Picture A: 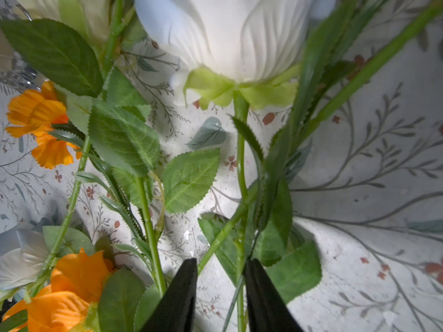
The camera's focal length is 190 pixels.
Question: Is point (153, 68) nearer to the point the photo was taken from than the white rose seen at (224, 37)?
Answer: No

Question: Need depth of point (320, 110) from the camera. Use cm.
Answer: Seen from the camera, point (320, 110) lies at a depth of 10.5 cm.

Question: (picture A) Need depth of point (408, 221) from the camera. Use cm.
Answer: Point (408, 221) sits 9.8 cm from the camera.

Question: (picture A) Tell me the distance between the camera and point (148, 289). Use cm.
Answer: The scene depth at point (148, 289) is 16.9 cm.

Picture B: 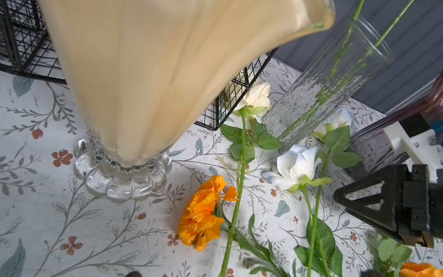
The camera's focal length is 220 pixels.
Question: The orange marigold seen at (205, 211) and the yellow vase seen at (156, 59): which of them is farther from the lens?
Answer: Between the orange marigold seen at (205, 211) and the yellow vase seen at (156, 59), the object deeper in the scene is the orange marigold.

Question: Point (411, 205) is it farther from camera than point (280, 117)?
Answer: No

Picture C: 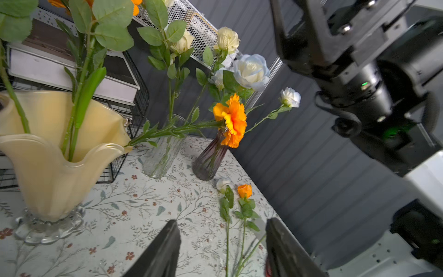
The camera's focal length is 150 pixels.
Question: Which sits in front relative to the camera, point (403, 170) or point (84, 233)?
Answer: Between point (403, 170) and point (84, 233), the one closer to the camera is point (403, 170).

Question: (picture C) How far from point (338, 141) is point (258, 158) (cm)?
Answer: A straight line from point (258, 158) to point (338, 141) would be 38.6 cm long.

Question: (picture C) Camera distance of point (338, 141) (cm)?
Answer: Seen from the camera, point (338, 141) lies at a depth of 66.5 cm.

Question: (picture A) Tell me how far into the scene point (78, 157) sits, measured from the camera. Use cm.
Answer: Point (78, 157) is at a depth of 18.9 cm.

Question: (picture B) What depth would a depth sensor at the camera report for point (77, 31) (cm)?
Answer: The estimated depth of point (77, 31) from the camera is 10.2 cm.

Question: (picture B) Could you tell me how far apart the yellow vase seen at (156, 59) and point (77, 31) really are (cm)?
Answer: The vector from the yellow vase seen at (156, 59) to point (77, 31) has a length of 3.2 cm.

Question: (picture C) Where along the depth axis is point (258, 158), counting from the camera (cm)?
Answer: Point (258, 158) appears at a camera distance of 90.6 cm.

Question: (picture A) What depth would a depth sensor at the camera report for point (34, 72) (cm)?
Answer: Point (34, 72) has a depth from the camera of 17.8 cm.

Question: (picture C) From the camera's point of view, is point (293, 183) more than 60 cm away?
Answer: Yes

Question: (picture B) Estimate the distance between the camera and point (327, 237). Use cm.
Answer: From where the picture was taken, point (327, 237) is about 30.4 cm away.

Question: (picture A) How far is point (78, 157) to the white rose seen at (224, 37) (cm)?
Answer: Measured point to point, point (78, 157) and the white rose seen at (224, 37) are 19.2 cm apart.

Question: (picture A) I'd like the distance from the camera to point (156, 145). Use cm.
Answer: The camera's distance to point (156, 145) comes out to 13.4 cm.

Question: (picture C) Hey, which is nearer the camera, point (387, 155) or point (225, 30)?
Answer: When point (387, 155) and point (225, 30) are compared by distance to the camera, the closer is point (387, 155).

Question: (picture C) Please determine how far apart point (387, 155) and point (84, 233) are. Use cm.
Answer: The distance of point (387, 155) from point (84, 233) is about 52.1 cm.

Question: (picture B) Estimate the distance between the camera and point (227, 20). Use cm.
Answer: The camera's distance to point (227, 20) comes out to 9.1 cm.

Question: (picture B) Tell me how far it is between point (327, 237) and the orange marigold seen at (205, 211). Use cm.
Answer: Taking depth into account, point (327, 237) and the orange marigold seen at (205, 211) are 20.2 cm apart.

